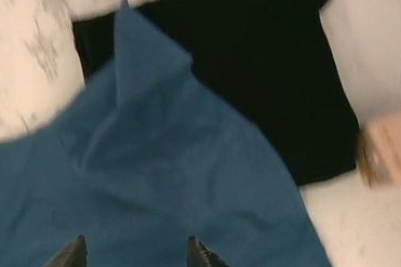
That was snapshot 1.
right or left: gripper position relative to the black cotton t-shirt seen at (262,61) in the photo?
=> left
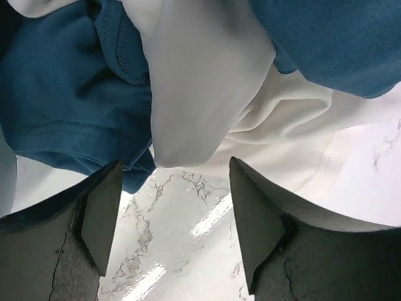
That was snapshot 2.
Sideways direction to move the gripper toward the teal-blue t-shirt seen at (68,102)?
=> left
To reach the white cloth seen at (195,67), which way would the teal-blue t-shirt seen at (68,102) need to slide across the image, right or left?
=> right
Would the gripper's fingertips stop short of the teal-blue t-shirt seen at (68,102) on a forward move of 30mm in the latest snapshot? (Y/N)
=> N
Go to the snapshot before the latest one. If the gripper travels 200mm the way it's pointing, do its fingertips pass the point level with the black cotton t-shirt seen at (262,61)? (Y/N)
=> N
